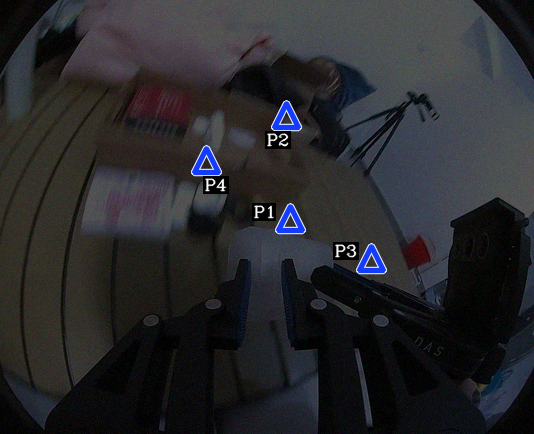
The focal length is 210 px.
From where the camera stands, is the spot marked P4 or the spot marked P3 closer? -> spot marked P4
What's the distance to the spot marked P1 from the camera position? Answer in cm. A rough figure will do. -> 35
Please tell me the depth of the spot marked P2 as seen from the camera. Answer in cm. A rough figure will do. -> 53
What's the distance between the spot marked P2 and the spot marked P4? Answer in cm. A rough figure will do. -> 39
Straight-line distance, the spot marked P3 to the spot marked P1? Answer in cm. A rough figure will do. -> 25
